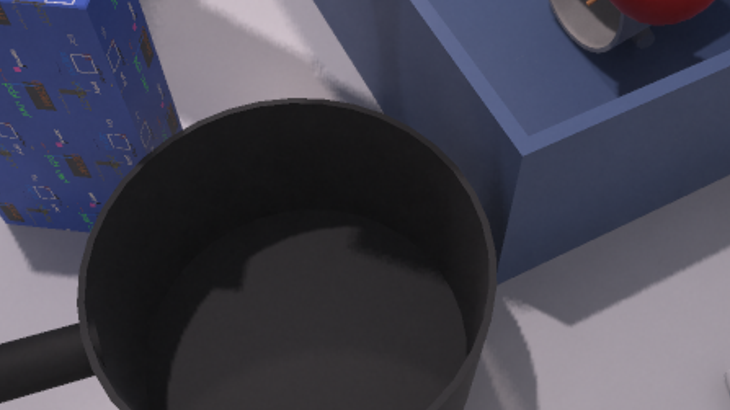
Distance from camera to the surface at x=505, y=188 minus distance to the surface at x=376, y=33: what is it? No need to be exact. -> Approximately -8 cm
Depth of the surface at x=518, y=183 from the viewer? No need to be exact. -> Approximately 37 cm
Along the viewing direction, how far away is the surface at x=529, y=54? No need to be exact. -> Approximately 53 cm
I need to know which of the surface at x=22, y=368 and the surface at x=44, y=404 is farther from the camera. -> The surface at x=44, y=404
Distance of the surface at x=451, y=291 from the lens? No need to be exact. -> Approximately 44 cm
